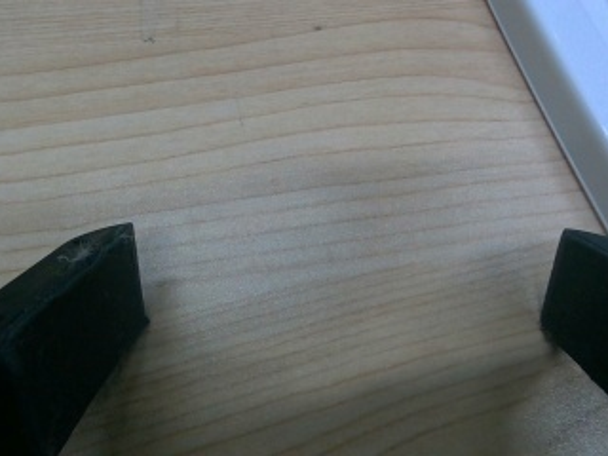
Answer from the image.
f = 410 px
Question: So how far is the point at [532, 234] from the point at [335, 75] (centimetres)? Answer in a sentence.
Answer: The point at [532, 234] and the point at [335, 75] are 7.3 centimeters apart.

Question: I need to know: is the point at [532, 234] over 6.1 centimeters from the camera? (Y/N)
Answer: Y

Question: Can you tell how far the point at [114, 420] is from the camera (centimetres)? Answer in a sentence.
Answer: The camera is separated from the point at [114, 420] by 8.7 centimeters.

Question: Which is the far one, the point at [597, 240] or the point at [335, 75]? Answer in a sentence.
Answer: Comparing the point at [597, 240] with the point at [335, 75], the object at greater depth is the point at [335, 75].

Question: Which one is deeper in the image, the point at [213, 371] or the point at [502, 145]? Answer in a sentence.
Answer: Of the point at [502, 145] and the point at [213, 371], the one sitting further away is the point at [502, 145].

